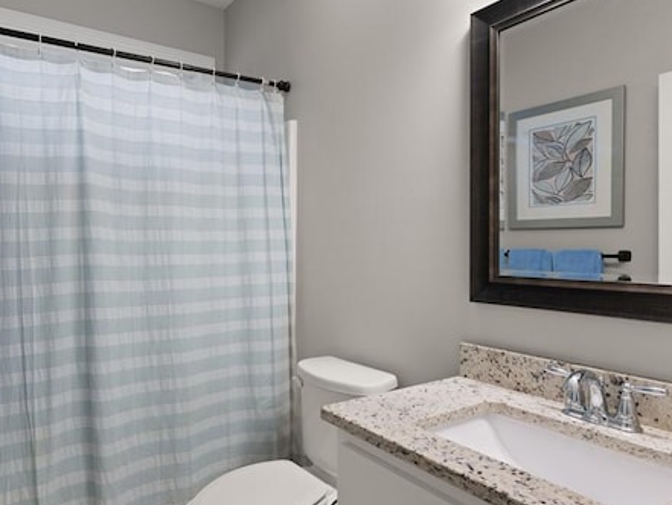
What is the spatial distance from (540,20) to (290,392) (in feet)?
5.39

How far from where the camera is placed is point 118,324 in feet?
5.49

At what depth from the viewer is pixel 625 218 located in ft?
3.95

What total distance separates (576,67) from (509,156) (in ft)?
0.84

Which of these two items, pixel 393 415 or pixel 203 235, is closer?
pixel 393 415

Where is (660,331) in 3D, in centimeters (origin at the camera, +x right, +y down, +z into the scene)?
(69, 17, 114)

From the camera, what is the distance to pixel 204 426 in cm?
190

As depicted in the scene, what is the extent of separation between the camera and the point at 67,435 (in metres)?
1.58

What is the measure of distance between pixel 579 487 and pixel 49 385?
1.54 meters

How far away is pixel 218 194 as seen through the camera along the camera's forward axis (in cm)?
194

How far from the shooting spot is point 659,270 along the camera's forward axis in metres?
1.15

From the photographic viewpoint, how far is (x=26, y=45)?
179cm

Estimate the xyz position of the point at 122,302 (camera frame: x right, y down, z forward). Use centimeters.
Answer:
(-77, 18, 169)

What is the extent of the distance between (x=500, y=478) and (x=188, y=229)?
140 cm

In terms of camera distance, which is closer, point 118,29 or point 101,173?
point 101,173

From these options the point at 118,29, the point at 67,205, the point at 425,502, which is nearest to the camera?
the point at 425,502

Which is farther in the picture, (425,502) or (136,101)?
(136,101)

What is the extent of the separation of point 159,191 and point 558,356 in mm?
1401

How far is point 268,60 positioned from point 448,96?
3.69ft

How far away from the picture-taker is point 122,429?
1.69 metres

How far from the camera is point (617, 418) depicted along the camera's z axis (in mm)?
1124

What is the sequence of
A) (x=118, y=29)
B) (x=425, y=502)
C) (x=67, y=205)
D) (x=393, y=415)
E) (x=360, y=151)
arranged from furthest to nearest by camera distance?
(x=118, y=29) > (x=360, y=151) > (x=67, y=205) > (x=393, y=415) > (x=425, y=502)

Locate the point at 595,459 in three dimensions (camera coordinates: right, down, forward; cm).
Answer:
(53, 43, 108)
